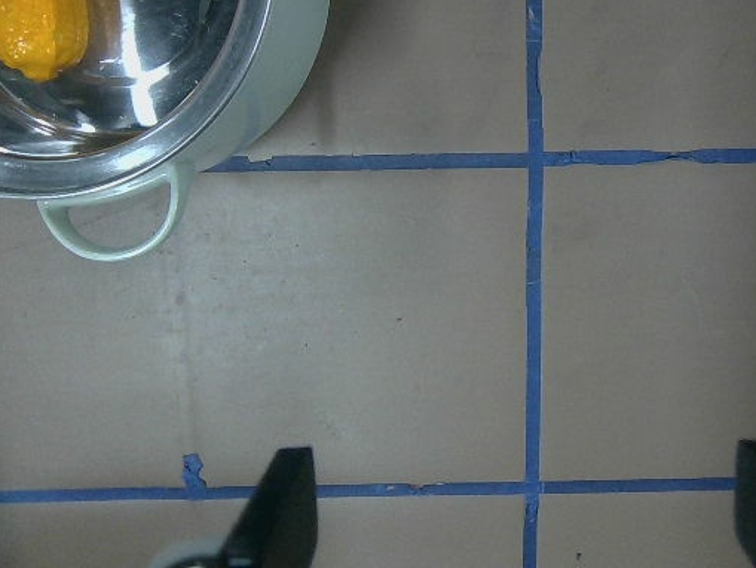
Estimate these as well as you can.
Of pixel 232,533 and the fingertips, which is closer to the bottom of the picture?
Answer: Pixel 232,533
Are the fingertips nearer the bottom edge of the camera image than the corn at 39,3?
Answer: Yes
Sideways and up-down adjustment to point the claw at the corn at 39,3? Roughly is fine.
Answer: Left: 0.24 metres, up: 0.15 metres
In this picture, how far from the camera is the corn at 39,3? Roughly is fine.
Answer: Approx. 0.36 metres
